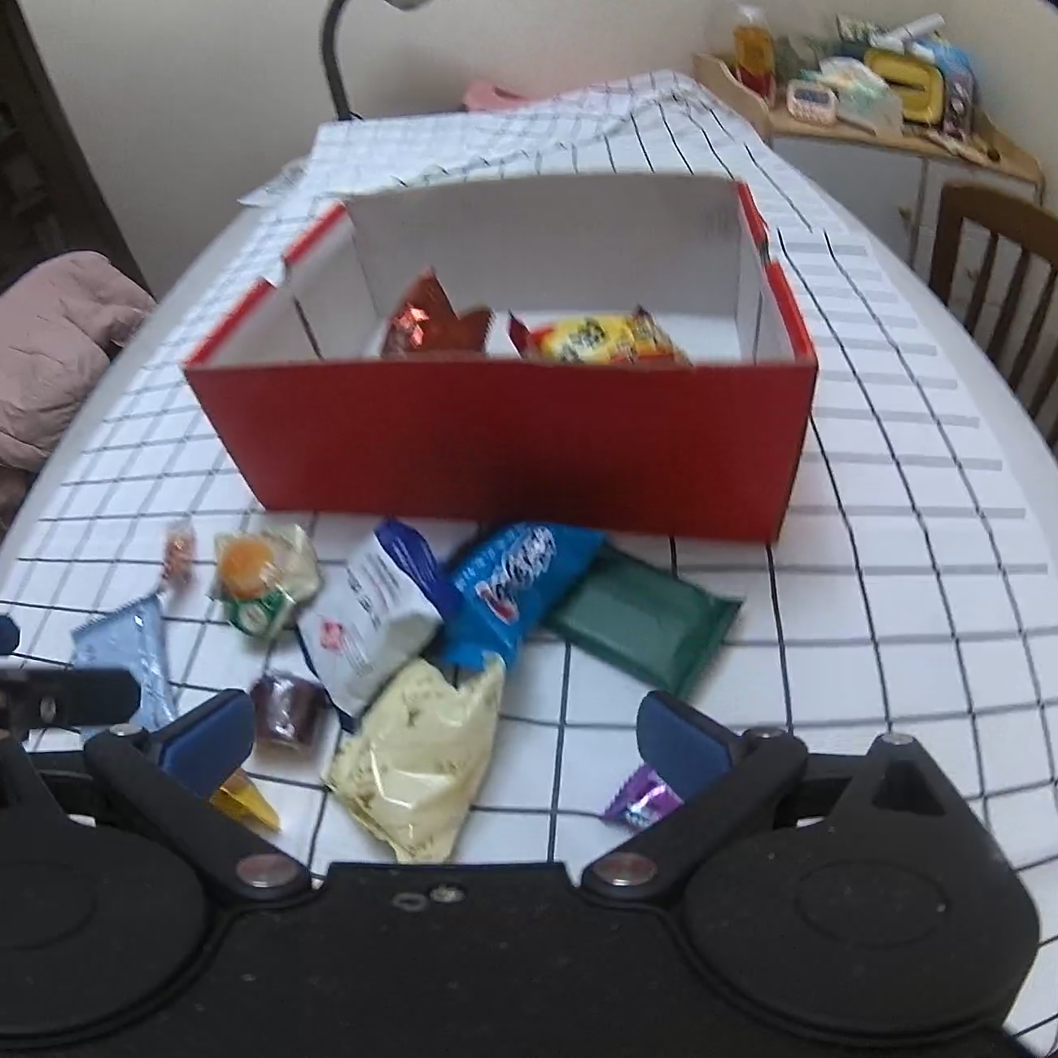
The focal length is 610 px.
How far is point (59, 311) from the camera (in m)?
0.92
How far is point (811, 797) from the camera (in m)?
0.07
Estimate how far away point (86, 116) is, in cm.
87.6
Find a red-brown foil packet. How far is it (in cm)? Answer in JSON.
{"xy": [422, 328], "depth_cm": 32.1}
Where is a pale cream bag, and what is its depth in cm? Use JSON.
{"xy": [409, 776], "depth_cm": 20.4}
